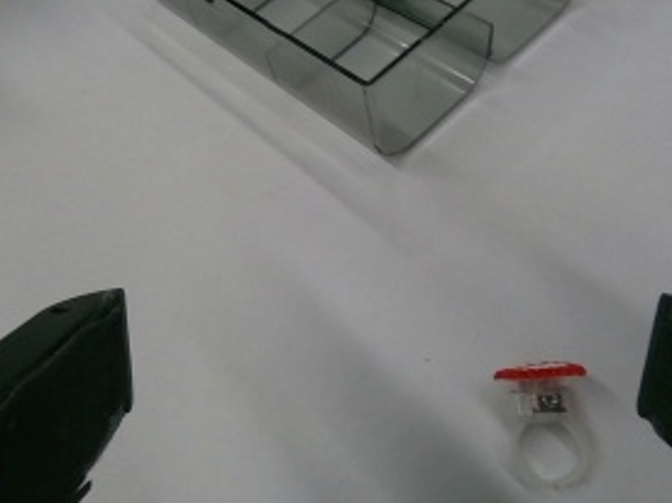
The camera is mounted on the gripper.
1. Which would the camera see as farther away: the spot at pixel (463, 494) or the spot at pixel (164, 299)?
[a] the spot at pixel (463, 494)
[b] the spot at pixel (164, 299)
[b]
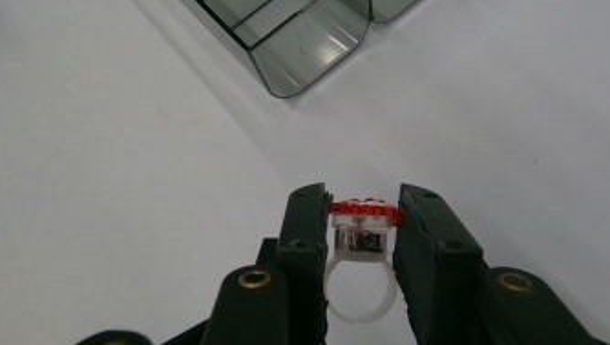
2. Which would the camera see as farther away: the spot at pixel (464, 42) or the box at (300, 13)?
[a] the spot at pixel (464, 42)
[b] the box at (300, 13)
[a]
